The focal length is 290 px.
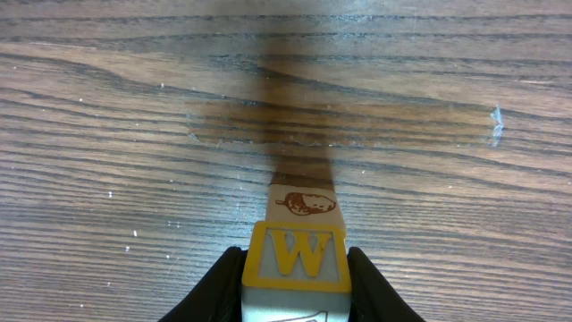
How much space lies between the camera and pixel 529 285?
153 mm

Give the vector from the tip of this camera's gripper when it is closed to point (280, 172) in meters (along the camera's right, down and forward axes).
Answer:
(-0.002, -0.029, 0.034)

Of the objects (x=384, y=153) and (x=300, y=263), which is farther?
(x=384, y=153)

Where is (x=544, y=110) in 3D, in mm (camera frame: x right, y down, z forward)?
(106, -21, 118)

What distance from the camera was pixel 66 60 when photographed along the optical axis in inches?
4.42

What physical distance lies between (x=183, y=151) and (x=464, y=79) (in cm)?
11.9

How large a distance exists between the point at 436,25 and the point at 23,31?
0.15 metres

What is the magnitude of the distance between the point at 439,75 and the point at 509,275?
0.380 feet

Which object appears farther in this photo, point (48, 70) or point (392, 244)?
point (392, 244)

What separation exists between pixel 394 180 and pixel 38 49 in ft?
0.51

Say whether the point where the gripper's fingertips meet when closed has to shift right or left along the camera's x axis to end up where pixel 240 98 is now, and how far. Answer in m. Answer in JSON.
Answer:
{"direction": "left", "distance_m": 0.018}

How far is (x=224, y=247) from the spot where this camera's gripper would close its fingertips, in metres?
0.06

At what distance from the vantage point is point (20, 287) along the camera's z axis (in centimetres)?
15.6

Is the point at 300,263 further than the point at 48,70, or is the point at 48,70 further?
the point at 48,70

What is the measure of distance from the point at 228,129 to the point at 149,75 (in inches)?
1.45

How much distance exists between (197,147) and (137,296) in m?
0.10

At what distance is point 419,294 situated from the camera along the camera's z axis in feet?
0.51

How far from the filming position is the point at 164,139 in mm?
124

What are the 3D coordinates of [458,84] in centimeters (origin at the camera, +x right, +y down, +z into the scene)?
(6.8, -3.1, 11.4)

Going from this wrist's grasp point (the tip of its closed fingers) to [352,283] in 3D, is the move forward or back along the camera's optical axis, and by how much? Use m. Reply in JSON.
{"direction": "back", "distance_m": 0.019}

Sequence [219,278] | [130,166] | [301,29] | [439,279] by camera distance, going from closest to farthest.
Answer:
[219,278] → [301,29] → [130,166] → [439,279]

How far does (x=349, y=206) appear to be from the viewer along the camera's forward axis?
5.34 inches

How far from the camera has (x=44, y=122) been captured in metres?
0.12

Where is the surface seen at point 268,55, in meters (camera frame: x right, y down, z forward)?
(-0.007, -0.041, 0.111)

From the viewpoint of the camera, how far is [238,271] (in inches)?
3.10

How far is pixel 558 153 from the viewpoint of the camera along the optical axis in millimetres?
125

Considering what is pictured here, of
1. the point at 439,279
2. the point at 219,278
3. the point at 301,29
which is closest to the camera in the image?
the point at 219,278
